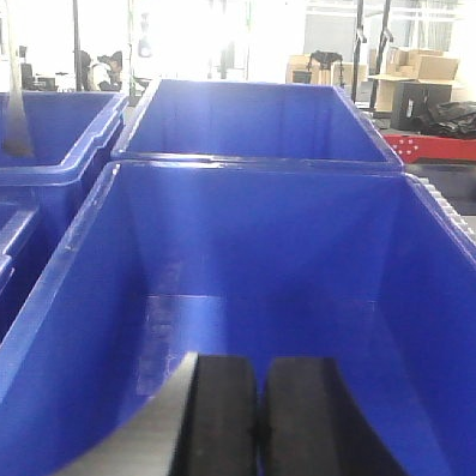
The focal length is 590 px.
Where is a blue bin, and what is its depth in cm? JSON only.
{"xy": [230, 121], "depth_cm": 109.6}
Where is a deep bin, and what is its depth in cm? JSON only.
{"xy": [263, 264], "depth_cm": 69.9}
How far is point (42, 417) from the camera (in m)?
0.37
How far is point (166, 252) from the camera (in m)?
0.68
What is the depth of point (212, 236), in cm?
68.0
